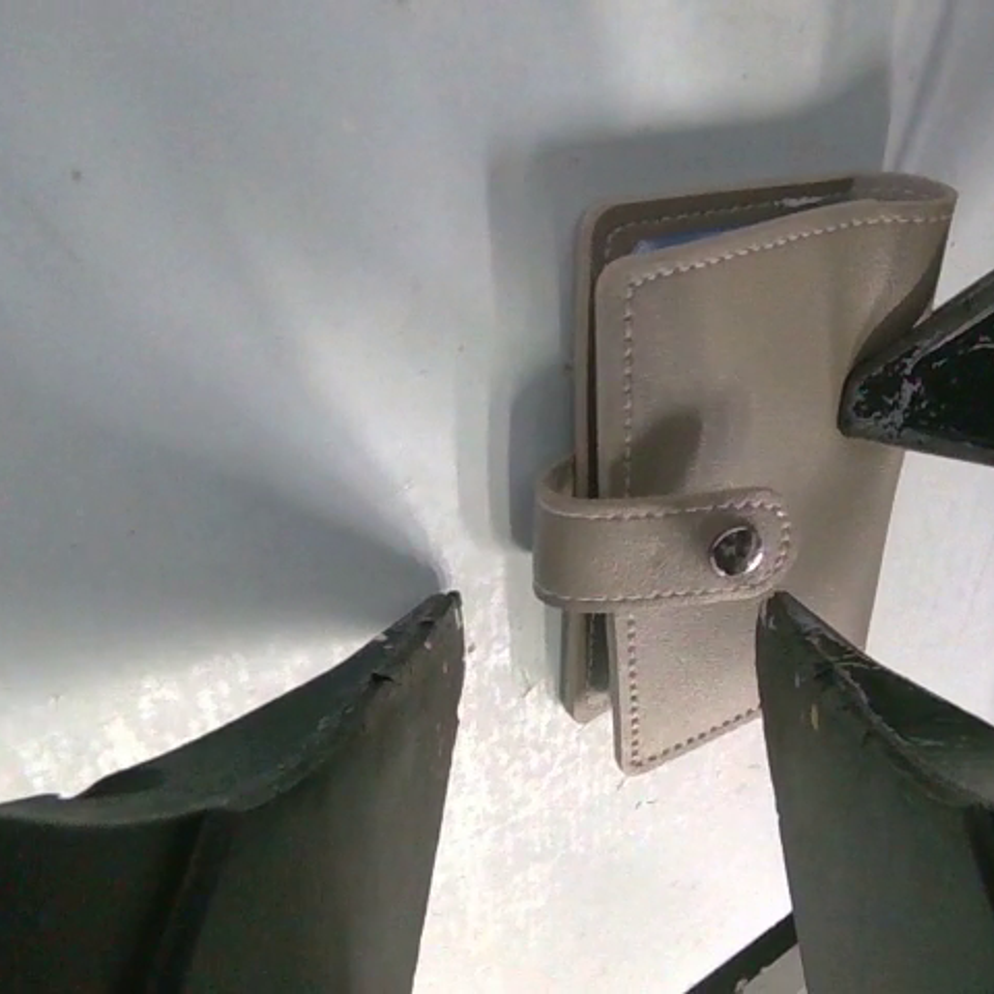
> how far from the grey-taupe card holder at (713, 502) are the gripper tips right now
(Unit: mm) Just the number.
26
